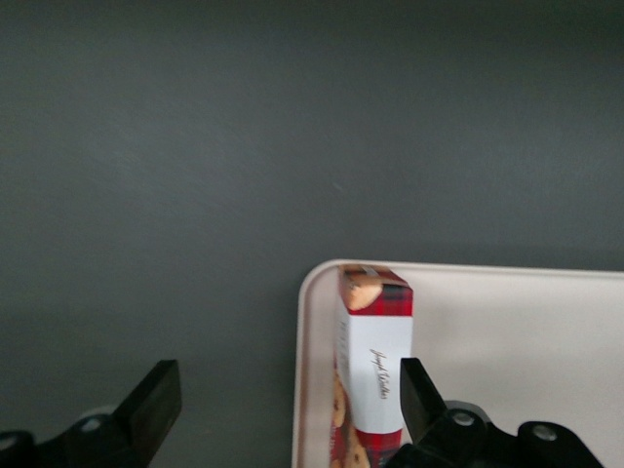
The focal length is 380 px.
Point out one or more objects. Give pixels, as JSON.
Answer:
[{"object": "red cookie box", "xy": [375, 366]}]

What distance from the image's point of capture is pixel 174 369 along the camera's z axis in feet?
0.470

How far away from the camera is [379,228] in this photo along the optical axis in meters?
0.315

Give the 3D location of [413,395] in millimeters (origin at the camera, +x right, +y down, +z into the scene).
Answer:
(32, 51, 123)

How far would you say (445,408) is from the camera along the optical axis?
0.112 m

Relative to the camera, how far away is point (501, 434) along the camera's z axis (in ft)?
0.339

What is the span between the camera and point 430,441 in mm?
92

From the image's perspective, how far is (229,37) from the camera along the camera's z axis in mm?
308

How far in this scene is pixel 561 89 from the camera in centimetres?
31.5

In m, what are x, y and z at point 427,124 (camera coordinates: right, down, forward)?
(0.094, -0.096, 0.315)

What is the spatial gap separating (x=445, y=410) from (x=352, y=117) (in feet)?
0.834

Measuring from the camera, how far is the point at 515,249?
316 mm
